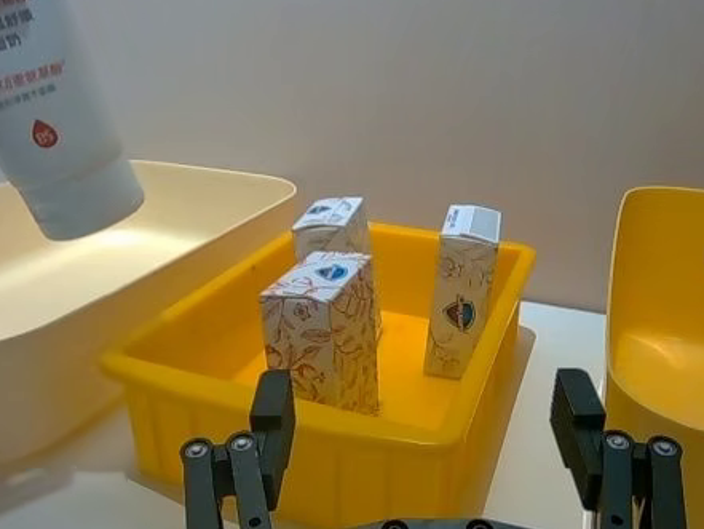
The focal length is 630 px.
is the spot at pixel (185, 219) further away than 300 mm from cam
yes
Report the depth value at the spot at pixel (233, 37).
554 mm
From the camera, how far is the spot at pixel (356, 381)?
331 mm
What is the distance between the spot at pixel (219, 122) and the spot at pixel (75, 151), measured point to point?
329 mm
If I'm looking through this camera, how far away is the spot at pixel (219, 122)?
592 mm
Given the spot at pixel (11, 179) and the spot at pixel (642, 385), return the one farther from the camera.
the spot at pixel (642, 385)
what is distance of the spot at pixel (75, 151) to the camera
274 mm
